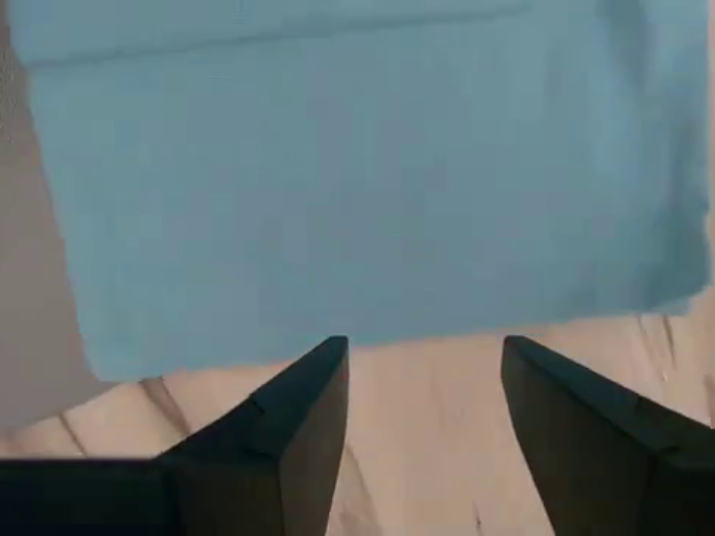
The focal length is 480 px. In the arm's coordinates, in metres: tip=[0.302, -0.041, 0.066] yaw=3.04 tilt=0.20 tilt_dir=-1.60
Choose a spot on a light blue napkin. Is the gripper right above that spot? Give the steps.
Light blue napkin: at (374, 170)
Going straight down, the gripper lands at: (409, 289)
Gap right in the picture ≈ -0.012 m
Gap up in the picture ≈ 0.043 m
Picture right, in the arm's axes = (cos(yaw), sin(yaw)) = (cos(3.04), sin(3.04)) = (-0.995, 0.101)
Picture up, in the arm's axes = (-sin(yaw), cos(yaw)) = (-0.101, -0.995)
Move = gap right · picture right + gap up · picture up = -0.012 · (-0.995, 0.101) + 0.043 · (-0.101, -0.995) = (0.008, -0.044) m
Goal = tip + move = (0.302, -0.041) + (0.008, -0.044) = (0.310, -0.085) m
Distance to move = √(0.008² + (-0.044)²) = 0.045 m
Lined up (within 0.02 m)? 0.045 ≥ 0.02, so no
